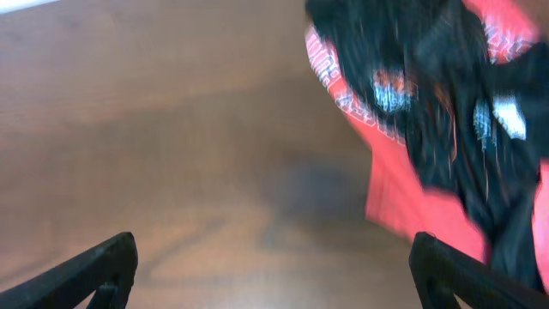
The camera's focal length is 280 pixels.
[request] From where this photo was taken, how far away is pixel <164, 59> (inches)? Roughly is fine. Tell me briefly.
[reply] The depth of pixel <164, 59> is 17in.
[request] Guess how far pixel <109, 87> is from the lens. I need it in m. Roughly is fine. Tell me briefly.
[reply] From the viewpoint of this photo, pixel <109, 87> is 0.43m away.
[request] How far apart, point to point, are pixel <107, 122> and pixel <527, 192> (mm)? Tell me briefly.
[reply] The 3D distance between pixel <107, 122> and pixel <527, 192> comes to 505mm.
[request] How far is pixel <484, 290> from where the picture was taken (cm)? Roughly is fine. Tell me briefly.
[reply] The range from the camera to pixel <484, 290> is 6cm.
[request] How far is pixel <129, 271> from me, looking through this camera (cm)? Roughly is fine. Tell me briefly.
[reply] From the viewpoint of this photo, pixel <129, 271> is 9cm away.
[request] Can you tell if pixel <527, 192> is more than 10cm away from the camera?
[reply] yep
